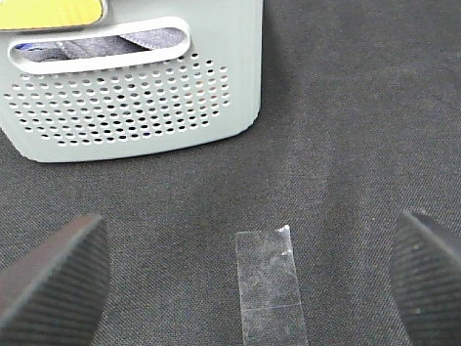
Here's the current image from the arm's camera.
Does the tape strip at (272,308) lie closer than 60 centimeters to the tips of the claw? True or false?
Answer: True.
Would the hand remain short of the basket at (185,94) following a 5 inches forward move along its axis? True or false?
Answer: True.
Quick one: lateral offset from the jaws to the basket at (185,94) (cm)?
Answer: Left 4.7 centimeters.
